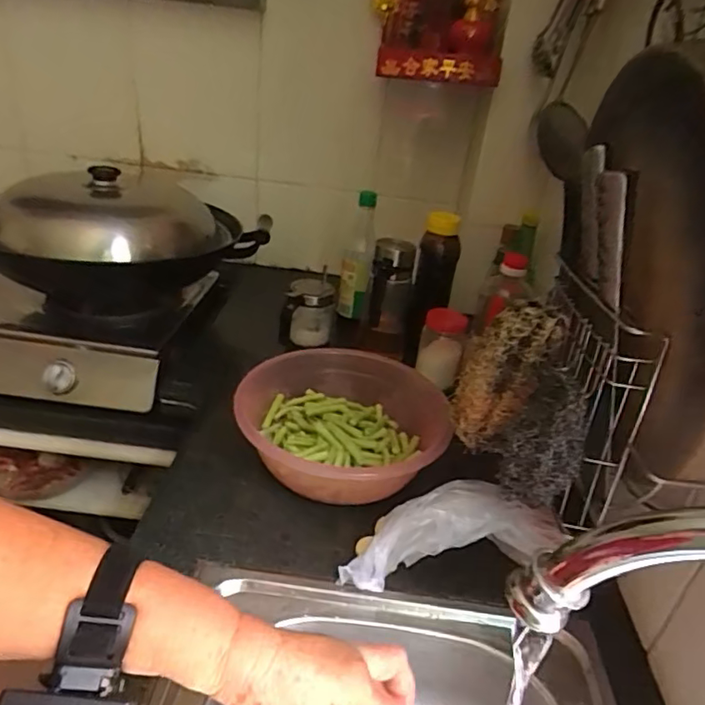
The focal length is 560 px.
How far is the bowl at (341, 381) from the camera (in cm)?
70.4
